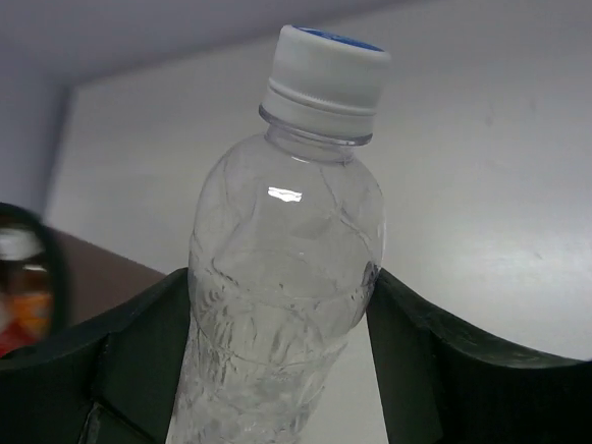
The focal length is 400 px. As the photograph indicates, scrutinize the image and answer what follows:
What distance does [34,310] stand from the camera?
0.31 m

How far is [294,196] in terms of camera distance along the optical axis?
13.7cm

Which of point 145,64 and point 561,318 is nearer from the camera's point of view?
point 561,318

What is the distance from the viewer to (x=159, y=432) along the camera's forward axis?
106mm

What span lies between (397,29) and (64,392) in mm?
569

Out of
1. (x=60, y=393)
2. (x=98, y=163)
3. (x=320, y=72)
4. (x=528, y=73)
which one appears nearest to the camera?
(x=60, y=393)

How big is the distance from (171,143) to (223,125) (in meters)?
0.09

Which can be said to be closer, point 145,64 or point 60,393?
point 60,393

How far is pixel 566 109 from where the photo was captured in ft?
1.38

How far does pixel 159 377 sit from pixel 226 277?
4.0 cm

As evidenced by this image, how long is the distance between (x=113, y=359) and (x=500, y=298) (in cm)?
38.5

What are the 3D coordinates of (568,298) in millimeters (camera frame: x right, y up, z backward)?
(249, -70, -366)

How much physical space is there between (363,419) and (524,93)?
38.6 cm

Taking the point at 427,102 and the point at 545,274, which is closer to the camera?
the point at 545,274

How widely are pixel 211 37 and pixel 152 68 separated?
0.419ft

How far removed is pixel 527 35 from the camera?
1.521 feet

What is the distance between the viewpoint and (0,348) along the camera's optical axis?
30.1 centimetres

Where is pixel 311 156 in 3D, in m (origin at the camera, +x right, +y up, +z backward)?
(0.005, 0.022, -0.134)

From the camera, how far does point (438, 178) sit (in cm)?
44.3

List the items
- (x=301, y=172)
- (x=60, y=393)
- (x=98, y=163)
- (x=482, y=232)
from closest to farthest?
(x=60, y=393) < (x=301, y=172) < (x=482, y=232) < (x=98, y=163)

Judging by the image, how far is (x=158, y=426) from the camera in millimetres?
106

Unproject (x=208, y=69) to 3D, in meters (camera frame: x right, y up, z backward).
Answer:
(-0.136, 0.236, -0.622)

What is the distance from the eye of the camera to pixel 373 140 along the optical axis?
0.48 meters
